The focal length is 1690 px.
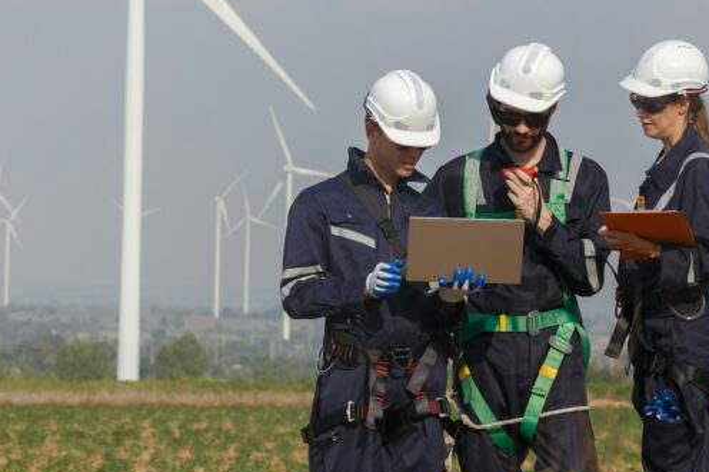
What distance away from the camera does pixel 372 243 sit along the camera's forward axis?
656cm

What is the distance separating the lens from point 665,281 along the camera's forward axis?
22.6 ft

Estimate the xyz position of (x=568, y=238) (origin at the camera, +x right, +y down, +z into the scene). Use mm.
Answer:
(818, 9, 6577)

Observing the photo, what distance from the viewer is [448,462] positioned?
6698 millimetres

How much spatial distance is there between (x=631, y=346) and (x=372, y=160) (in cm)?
138

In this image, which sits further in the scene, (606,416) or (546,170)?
(546,170)

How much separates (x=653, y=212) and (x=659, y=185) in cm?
85

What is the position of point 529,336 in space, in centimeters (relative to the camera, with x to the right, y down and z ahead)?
(68, 39, 666)

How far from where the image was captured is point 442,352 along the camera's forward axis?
668cm

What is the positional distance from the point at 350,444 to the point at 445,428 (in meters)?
0.53

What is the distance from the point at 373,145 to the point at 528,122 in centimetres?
61

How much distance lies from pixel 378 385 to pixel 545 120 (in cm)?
123

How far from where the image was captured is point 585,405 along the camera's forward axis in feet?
20.8

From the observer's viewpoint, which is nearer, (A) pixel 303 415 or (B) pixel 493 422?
(B) pixel 493 422

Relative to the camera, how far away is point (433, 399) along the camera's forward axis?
6.50m

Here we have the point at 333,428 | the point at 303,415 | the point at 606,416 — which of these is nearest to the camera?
the point at 606,416

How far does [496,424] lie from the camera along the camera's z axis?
665 centimetres

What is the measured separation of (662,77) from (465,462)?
1.83 metres

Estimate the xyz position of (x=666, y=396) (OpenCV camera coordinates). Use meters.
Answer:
(1.29, 0.67, 7.11)

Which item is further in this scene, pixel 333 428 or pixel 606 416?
pixel 333 428

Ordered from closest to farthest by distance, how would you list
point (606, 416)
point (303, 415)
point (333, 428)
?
point (606, 416), point (333, 428), point (303, 415)

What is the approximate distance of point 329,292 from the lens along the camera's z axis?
20.9ft

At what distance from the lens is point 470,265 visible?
6.08m
